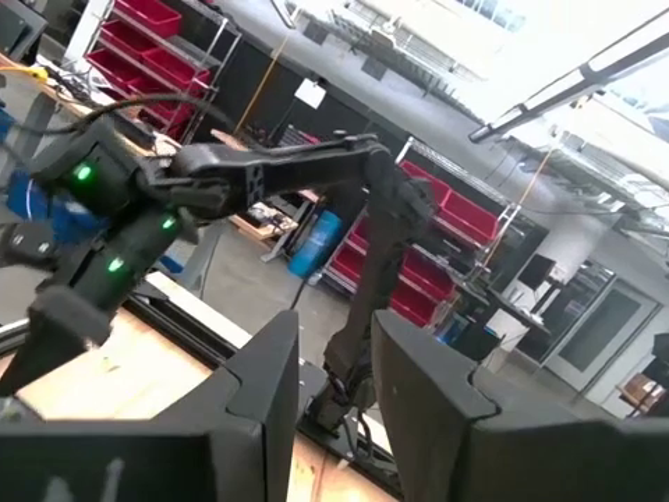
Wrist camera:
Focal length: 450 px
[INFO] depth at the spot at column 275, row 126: 4796 millimeters
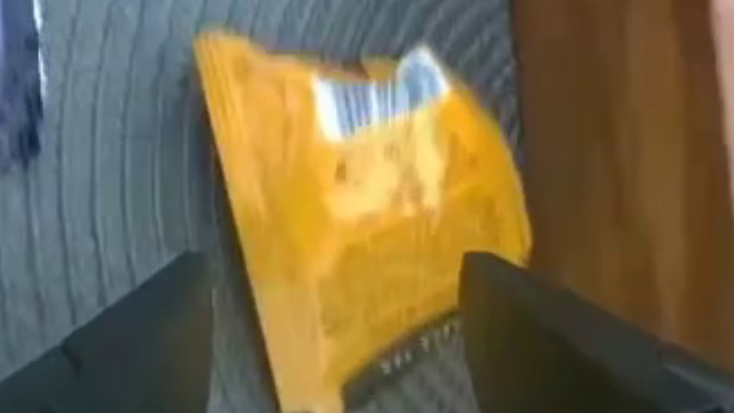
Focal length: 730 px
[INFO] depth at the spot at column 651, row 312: 149 millimeters
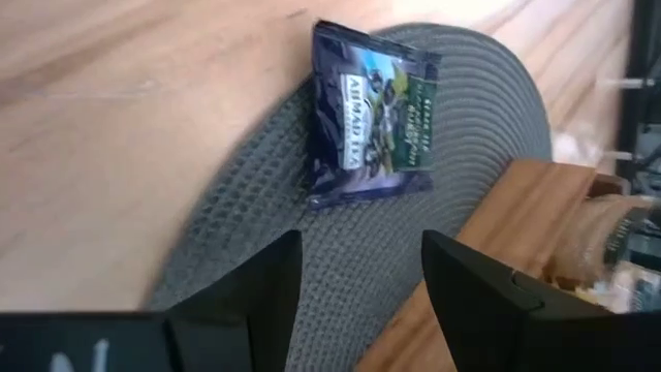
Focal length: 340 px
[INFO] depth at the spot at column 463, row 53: 172 millimeters
